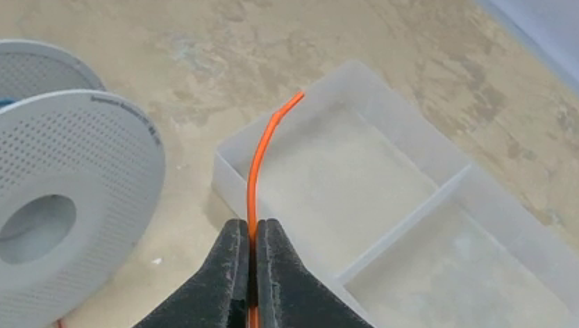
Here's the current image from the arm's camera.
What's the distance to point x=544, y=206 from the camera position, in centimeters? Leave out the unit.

57.9

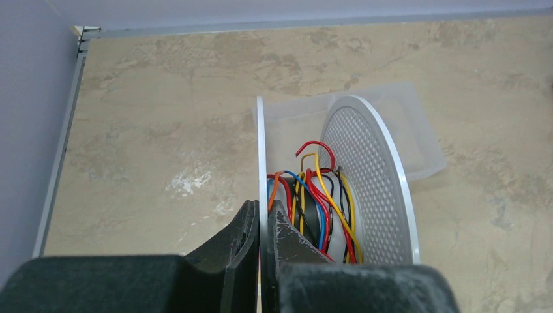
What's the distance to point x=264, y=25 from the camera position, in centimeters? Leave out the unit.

62.3

